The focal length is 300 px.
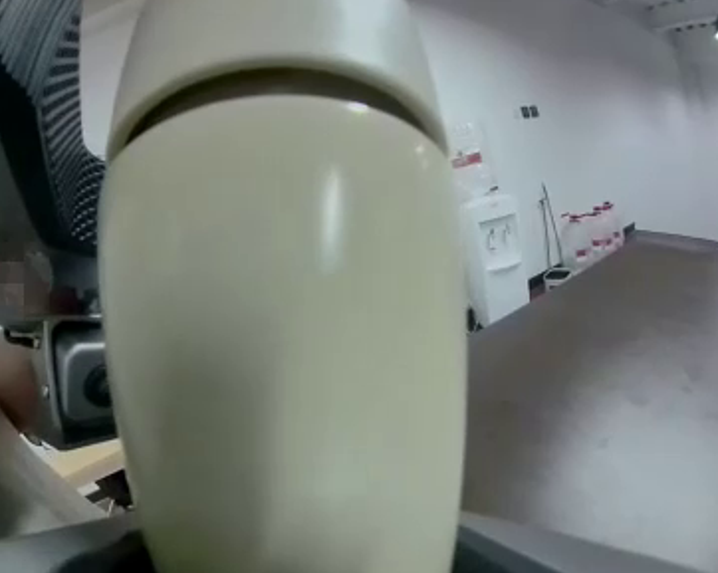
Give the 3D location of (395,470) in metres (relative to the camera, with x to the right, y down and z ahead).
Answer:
(0.009, 0.038, 0.055)

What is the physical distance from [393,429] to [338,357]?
0.063 ft

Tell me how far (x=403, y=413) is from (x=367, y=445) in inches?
0.39

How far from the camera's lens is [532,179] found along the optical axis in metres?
2.074

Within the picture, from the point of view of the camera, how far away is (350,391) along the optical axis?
0.186 ft

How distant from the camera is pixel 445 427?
2.44 inches

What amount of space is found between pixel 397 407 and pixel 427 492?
0.071ft

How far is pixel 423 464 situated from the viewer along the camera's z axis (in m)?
0.058

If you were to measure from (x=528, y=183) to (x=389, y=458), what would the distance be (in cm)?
246.1

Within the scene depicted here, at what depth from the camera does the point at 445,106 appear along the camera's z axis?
1.781 meters

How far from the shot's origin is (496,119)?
1919 millimetres

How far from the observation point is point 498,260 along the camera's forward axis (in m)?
1.692

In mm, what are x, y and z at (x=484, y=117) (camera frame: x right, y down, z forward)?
(815, -1104, 1885)

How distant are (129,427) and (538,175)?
8.492 feet

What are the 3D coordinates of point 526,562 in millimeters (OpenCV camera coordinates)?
(51, 72, 57)

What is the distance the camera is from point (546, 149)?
6.865ft

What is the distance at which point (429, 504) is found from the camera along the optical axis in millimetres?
56
